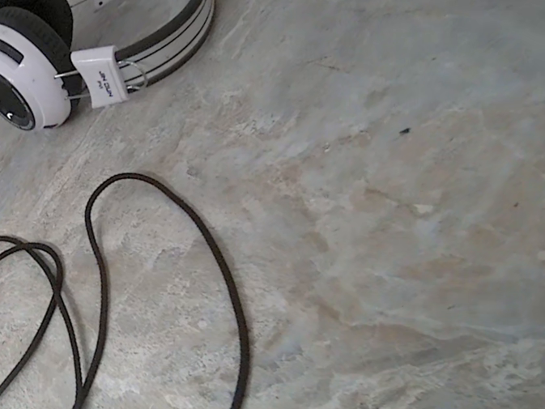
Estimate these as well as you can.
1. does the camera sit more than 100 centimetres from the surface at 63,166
no
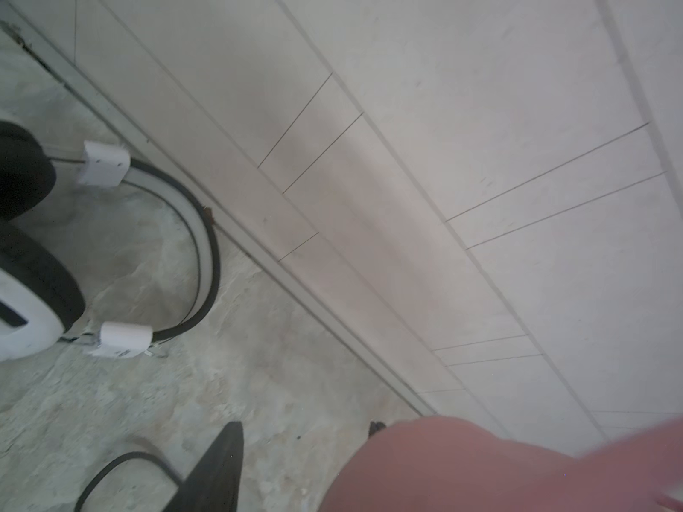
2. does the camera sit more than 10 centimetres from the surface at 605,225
yes
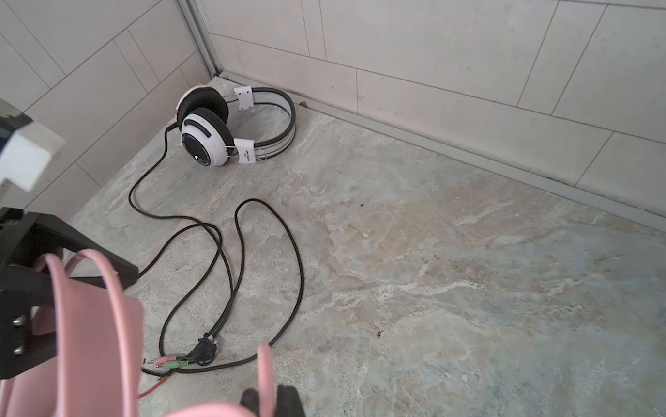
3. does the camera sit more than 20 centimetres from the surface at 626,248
yes
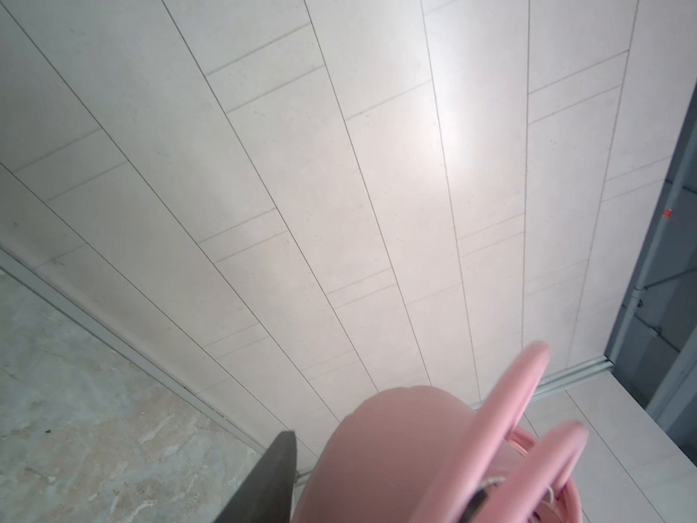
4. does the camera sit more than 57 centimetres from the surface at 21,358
no
